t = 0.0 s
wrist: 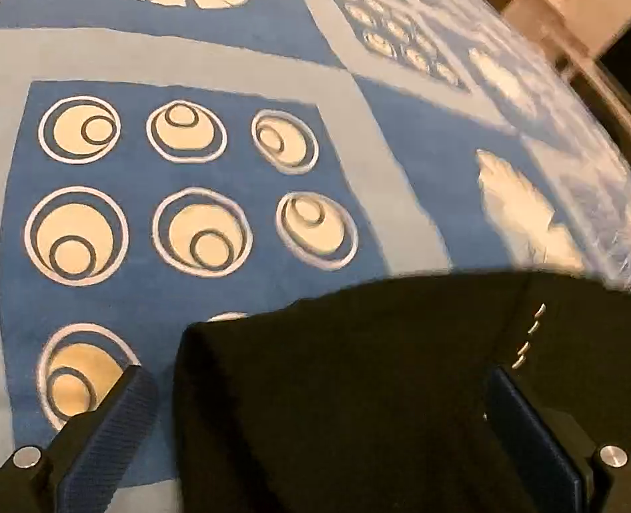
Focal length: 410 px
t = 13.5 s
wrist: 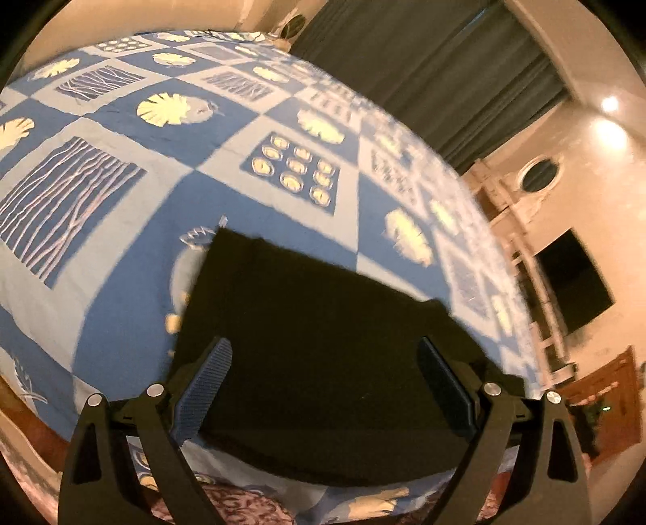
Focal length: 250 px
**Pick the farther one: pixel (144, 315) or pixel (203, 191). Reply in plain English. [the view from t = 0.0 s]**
Pixel (203, 191) is deeper.

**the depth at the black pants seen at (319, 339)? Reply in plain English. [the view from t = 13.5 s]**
It's roughly 18.8 centimetres from the lens.

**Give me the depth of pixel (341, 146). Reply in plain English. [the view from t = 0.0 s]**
17.4 centimetres from the camera.

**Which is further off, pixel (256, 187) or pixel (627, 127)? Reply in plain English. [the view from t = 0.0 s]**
pixel (627, 127)

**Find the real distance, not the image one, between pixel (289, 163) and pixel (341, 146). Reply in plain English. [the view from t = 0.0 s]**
It's about 3.3 centimetres.

